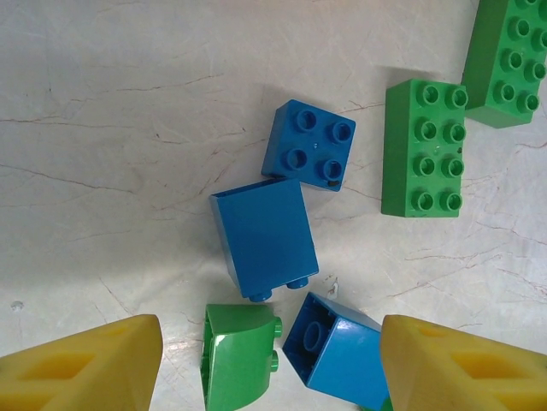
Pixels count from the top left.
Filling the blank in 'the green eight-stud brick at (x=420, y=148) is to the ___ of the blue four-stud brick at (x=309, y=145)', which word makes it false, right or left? Left.
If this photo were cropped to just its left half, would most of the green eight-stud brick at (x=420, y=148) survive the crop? No.
